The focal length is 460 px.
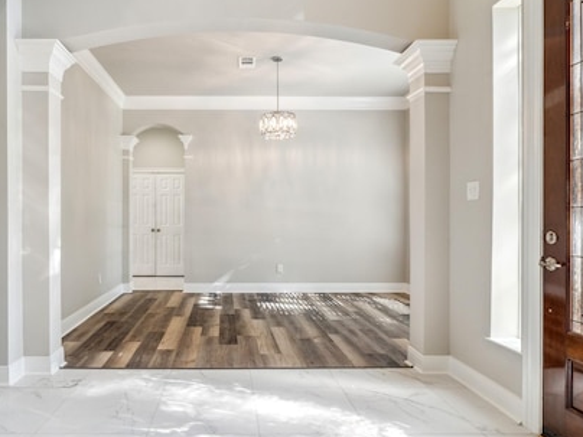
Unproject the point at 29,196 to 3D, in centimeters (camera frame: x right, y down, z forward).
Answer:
(-191, -16, 312)

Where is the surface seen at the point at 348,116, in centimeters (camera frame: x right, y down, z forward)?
(84, -157, 727)

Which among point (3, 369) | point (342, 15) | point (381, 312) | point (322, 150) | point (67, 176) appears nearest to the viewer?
point (3, 369)

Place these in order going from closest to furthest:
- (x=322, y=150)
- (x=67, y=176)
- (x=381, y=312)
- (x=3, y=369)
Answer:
(x=3, y=369)
(x=67, y=176)
(x=381, y=312)
(x=322, y=150)

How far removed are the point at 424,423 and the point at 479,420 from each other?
33cm

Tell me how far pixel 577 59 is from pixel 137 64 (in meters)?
4.38

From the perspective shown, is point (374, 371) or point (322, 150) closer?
point (374, 371)

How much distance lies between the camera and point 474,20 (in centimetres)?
328

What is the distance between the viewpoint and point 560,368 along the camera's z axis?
98.3 inches

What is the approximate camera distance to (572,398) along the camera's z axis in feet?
8.00

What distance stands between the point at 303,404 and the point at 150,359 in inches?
55.3

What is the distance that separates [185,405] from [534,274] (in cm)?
210

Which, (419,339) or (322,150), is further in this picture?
(322,150)

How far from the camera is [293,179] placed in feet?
23.4

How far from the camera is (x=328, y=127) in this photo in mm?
7210

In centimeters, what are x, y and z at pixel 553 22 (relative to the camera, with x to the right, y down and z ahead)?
(131, -100, 256)

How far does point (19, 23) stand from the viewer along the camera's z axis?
10.2 feet

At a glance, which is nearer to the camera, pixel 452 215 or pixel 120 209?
pixel 452 215

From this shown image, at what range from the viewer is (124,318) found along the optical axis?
5.11 m

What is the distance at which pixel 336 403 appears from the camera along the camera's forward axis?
2907 millimetres

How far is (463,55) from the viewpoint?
3.40 metres

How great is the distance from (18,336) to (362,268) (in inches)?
207

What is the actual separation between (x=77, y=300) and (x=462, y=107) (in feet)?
13.3
